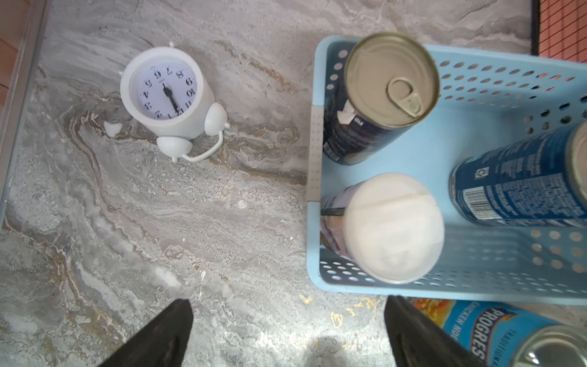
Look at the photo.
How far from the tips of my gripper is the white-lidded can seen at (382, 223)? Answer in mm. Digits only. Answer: 74
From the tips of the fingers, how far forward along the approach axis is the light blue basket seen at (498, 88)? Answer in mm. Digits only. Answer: 187
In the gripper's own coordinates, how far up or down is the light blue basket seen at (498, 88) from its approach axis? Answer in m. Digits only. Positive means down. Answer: -0.077
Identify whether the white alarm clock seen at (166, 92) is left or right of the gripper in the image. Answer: left
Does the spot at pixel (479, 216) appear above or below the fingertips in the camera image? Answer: above
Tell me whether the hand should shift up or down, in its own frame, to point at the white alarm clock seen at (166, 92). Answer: up
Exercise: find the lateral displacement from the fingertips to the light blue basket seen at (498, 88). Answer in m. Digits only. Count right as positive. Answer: 0.233
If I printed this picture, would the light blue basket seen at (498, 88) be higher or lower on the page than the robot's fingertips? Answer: higher
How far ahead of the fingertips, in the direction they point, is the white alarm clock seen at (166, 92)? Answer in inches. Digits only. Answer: 7.1
